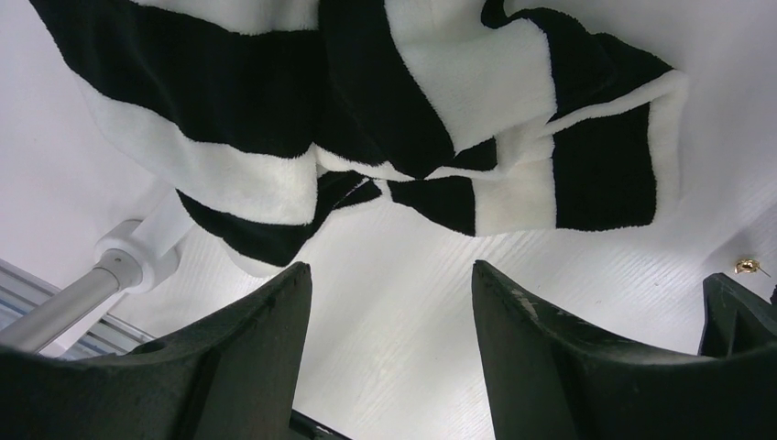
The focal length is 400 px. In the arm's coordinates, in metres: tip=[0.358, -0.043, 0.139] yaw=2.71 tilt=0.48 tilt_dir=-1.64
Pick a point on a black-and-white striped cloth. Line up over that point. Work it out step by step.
Black-and-white striped cloth: at (303, 107)
Going straight down, the gripper lands at: (421, 181)
Gap right in the picture ≈ -0.048 m
Gap up in the picture ≈ 0.052 m
Picture right, in the arm's axes = (cos(yaw), sin(yaw)) = (cos(2.71), sin(2.71)) = (-0.908, 0.418)
Picture up, in the arm's axes = (-sin(yaw), cos(yaw)) = (-0.418, -0.908)
Move = gap right × picture right + gap up × picture up = -0.048 × (-0.908, 0.418) + 0.052 × (-0.418, -0.908) = (0.022, -0.067) m
New position = tip + move = (0.358, -0.043) + (0.022, -0.067) = (0.380, -0.110) m
Length of the move = √(0.022² + (-0.067)²) = 0.071 m
Lined up already (within 0.02 m)? 0.071 ≥ 0.02, so no
